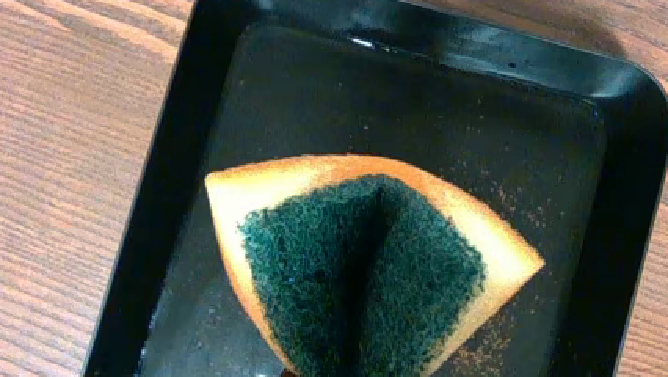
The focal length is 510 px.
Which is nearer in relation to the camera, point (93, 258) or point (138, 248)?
point (138, 248)

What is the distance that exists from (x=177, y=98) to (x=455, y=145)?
0.119 metres

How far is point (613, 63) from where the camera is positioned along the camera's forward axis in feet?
0.607

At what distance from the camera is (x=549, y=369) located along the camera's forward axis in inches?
8.54

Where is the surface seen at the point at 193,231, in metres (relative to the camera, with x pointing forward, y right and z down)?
(0.227, -0.062, 0.019)

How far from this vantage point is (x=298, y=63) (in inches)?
9.10

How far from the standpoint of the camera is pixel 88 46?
0.780 feet

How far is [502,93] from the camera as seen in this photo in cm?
22.6

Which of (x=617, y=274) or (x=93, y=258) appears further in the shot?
(x=93, y=258)

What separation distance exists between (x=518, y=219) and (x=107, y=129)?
19.0 centimetres

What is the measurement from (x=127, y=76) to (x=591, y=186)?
0.216m

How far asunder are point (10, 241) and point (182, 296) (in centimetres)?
8.4

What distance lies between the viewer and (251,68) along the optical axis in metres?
0.232

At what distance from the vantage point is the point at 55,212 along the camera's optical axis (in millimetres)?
234

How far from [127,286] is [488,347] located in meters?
0.152

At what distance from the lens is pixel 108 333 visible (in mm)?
197

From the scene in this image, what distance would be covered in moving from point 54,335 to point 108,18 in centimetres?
14.6

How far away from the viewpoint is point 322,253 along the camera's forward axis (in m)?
0.076

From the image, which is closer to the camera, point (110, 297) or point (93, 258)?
point (110, 297)

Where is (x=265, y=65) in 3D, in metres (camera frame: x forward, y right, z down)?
(0.232, -0.031, -0.056)

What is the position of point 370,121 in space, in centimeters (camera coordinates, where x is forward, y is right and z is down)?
(22.8, 1.7, -3.0)
